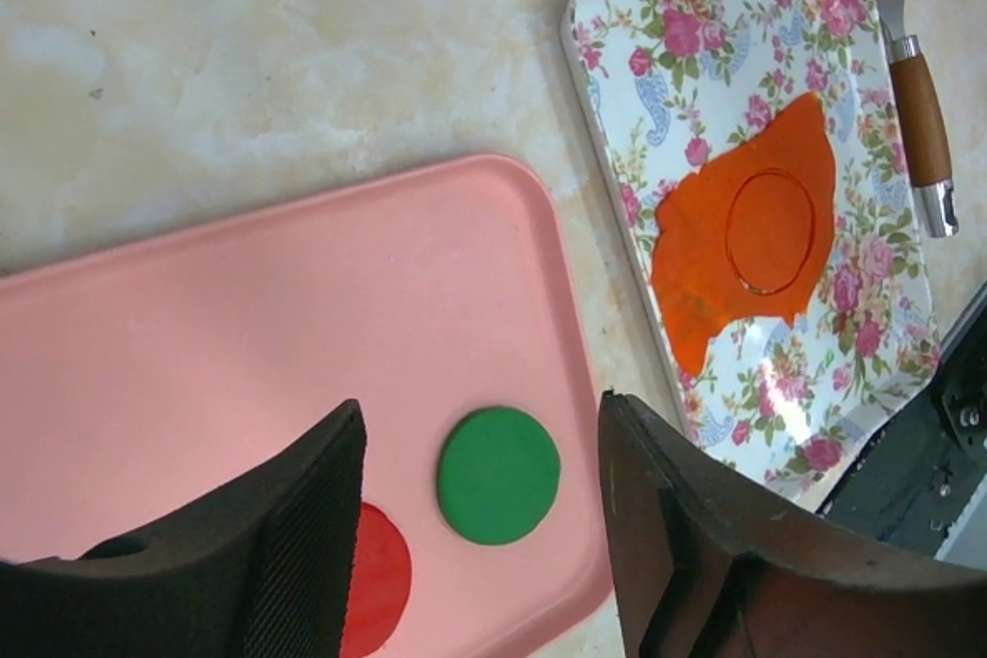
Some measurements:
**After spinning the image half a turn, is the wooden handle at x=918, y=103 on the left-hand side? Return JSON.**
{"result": "yes"}

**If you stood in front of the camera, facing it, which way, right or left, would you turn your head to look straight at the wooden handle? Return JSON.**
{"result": "left"}

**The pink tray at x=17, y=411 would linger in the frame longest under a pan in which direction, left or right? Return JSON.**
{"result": "left"}

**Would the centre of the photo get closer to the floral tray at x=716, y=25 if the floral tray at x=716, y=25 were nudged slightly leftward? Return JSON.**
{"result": "yes"}

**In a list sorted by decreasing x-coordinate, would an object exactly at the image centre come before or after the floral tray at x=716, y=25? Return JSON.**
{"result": "after"}

